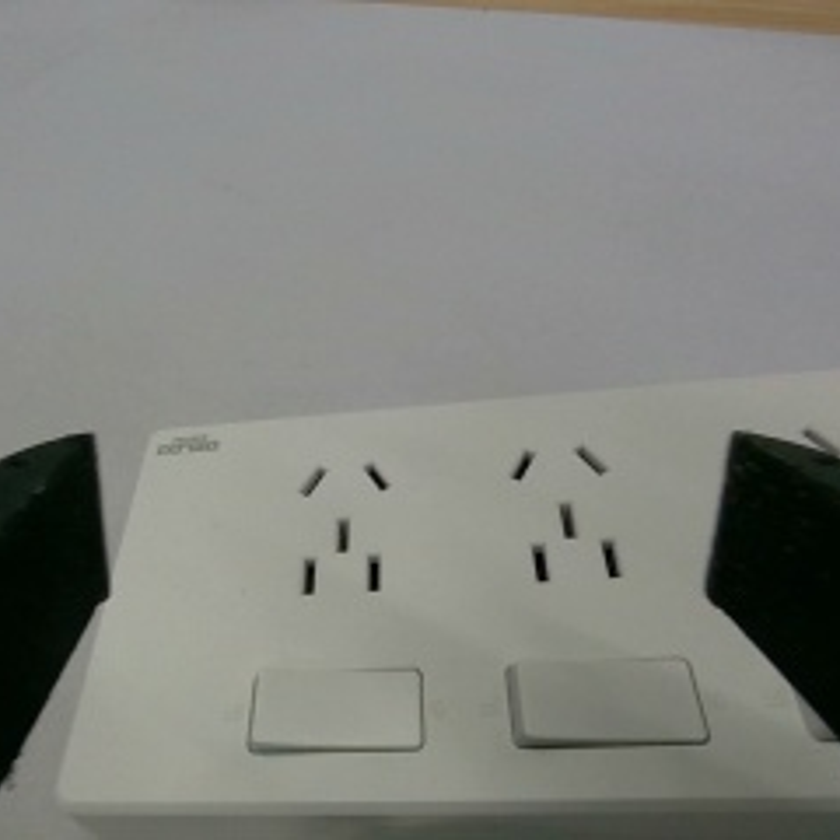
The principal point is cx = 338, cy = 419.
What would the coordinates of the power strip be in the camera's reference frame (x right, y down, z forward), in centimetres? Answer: (1.4, 4.1, 13.3)
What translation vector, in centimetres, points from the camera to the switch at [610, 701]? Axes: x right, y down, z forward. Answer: (4.4, 4.5, 12.1)
